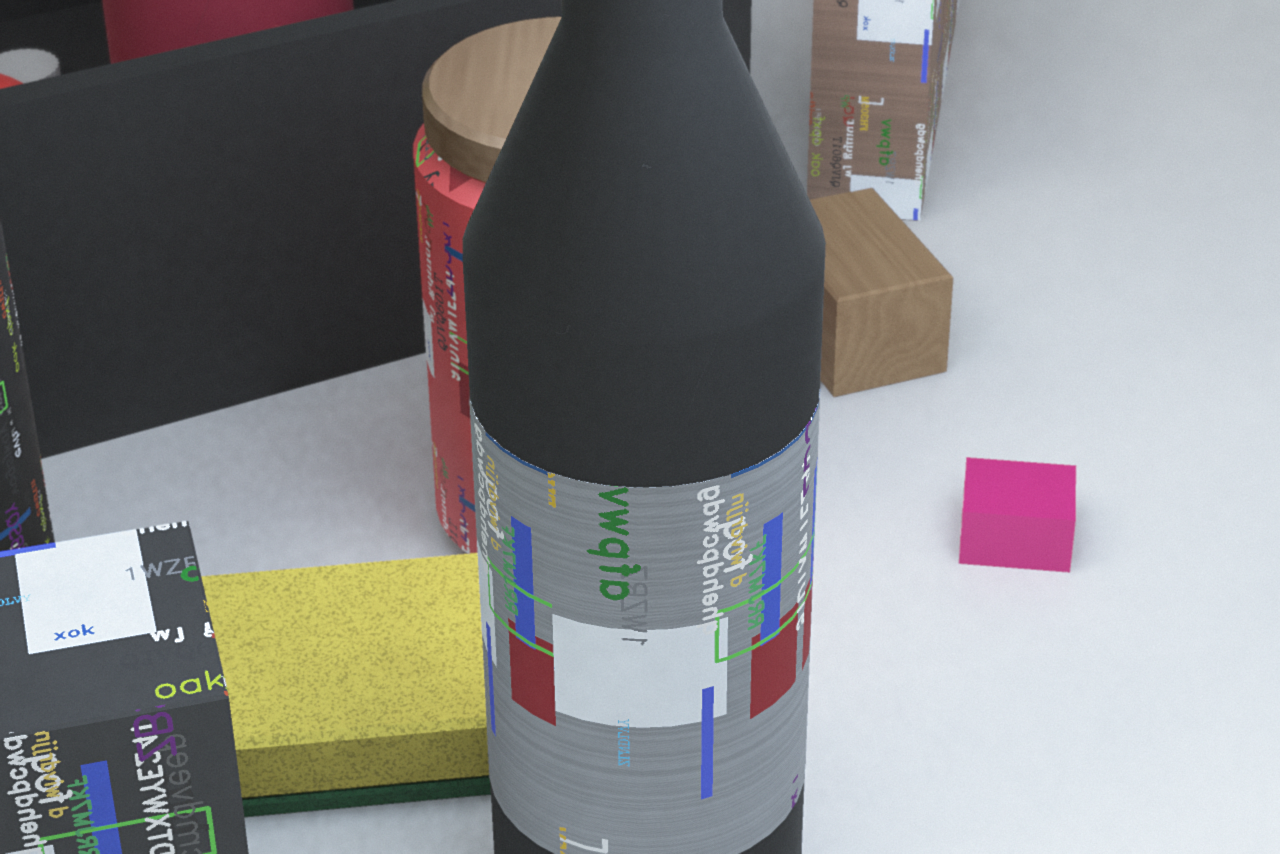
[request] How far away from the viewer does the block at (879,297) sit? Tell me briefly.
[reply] 818 mm or so.
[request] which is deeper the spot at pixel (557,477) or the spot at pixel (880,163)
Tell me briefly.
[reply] It's the spot at pixel (880,163).
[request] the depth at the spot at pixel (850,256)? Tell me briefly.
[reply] The spot at pixel (850,256) sits about 834 mm away.
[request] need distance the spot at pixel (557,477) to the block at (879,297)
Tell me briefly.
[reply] roughly 288 mm
